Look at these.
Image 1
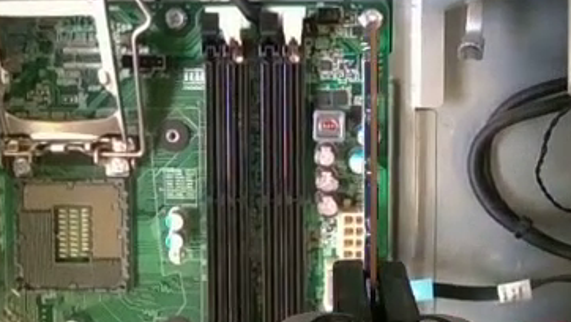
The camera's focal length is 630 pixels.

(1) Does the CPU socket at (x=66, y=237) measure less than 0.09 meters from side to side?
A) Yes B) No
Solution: A) Yes
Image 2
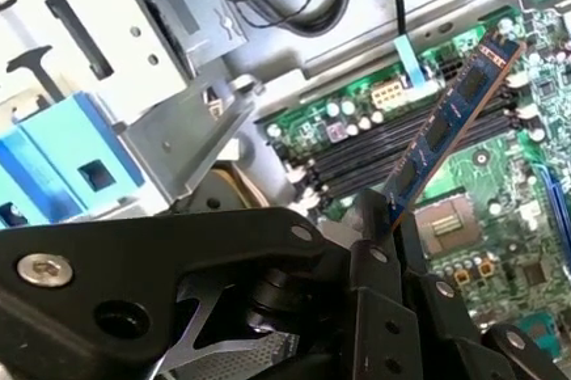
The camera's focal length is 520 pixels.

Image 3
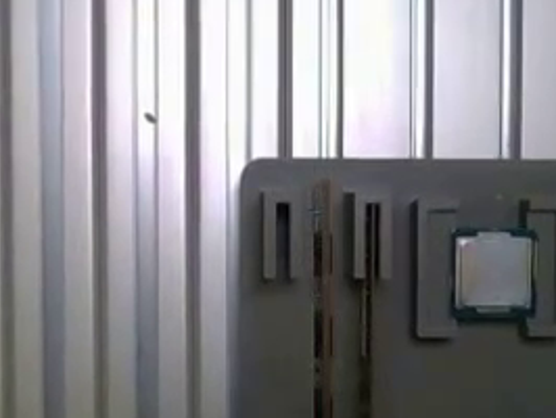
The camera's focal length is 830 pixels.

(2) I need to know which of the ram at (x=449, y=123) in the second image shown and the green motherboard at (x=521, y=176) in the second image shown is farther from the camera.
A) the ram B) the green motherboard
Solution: B) the green motherboard
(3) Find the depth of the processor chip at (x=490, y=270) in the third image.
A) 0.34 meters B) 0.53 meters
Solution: A) 0.34 meters
